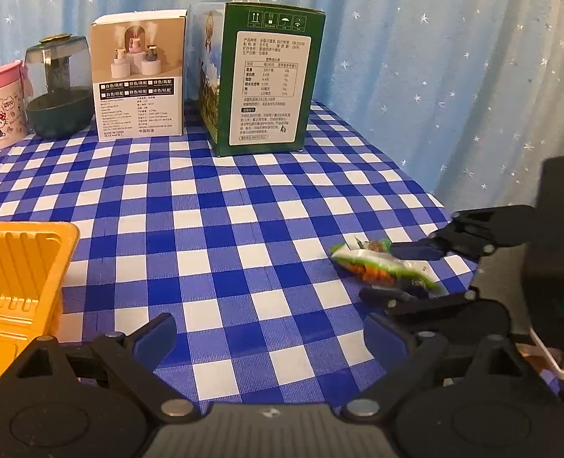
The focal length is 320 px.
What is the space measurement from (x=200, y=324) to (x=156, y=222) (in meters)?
0.124

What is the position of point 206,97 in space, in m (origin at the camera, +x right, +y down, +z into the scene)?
(-0.106, -0.189, 0.417)

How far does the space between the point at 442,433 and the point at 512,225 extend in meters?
0.208

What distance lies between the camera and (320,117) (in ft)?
1.922

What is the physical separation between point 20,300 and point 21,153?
1.021 ft

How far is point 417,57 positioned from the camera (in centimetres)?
64.5

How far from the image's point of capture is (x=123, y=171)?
1.169ft

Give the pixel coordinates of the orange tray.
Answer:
(3, 268)

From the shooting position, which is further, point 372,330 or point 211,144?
point 211,144

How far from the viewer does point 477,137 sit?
0.785 meters

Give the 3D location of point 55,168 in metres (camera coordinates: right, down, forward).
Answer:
(-0.307, -0.086, 0.346)

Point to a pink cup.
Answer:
[1,103]

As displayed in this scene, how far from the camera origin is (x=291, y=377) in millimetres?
208

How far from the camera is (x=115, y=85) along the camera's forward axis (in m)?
0.369

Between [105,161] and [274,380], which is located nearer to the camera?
[274,380]

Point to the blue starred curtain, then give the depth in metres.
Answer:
(448, 57), 0.647 metres

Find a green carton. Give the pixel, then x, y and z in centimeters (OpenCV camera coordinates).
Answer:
[266,77], at (-1.8, -18.7, 36.0)

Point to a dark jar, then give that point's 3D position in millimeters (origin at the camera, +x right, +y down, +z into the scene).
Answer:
(58, 90), at (-354, -227, 378)

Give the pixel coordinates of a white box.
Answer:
(138, 77)

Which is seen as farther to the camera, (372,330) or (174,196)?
(174,196)

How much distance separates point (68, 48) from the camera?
1.131 feet

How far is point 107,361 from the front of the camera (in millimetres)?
71

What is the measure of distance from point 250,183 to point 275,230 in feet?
0.266
